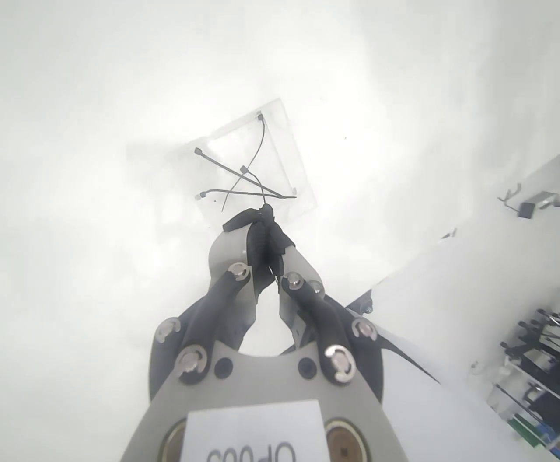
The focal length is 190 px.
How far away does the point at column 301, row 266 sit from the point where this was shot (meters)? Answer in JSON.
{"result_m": 0.100}
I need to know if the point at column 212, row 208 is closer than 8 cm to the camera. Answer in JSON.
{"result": false}
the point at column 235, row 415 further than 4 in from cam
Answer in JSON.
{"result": false}
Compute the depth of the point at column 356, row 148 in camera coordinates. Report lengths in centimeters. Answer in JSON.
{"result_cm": 22.0}
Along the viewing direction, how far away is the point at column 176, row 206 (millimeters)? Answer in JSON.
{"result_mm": 183}
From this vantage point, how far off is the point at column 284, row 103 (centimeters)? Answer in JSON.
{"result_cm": 18.1}
